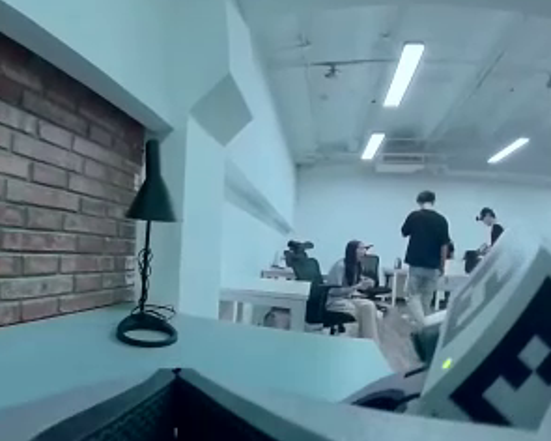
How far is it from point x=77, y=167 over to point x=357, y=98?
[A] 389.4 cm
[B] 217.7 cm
A
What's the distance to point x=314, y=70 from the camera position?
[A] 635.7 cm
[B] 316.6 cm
B
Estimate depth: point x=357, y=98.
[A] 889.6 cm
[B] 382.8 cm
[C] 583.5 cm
B
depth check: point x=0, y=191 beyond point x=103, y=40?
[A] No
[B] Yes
A
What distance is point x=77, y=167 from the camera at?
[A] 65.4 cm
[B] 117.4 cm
A
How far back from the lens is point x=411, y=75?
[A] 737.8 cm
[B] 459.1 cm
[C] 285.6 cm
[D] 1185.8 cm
C
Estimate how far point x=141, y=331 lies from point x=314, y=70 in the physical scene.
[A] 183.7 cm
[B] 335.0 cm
B
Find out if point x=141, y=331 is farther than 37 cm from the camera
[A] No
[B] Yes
B
